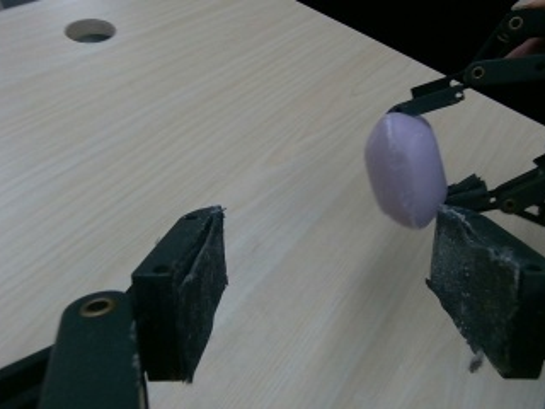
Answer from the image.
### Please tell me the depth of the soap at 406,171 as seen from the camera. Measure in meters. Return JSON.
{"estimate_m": 0.150}

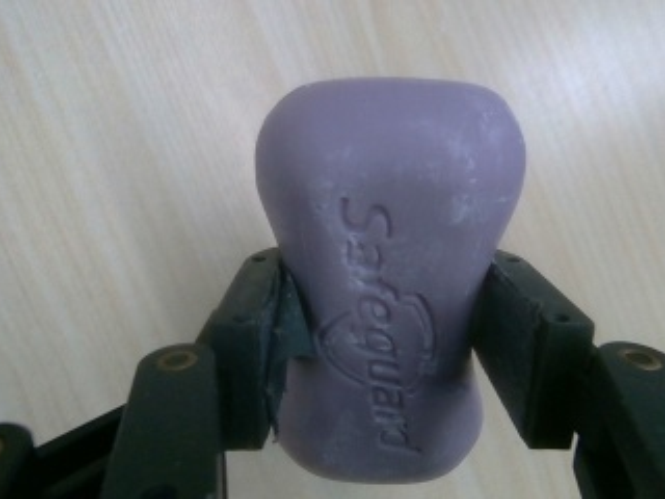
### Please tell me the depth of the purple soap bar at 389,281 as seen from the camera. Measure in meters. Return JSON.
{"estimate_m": 0.077}

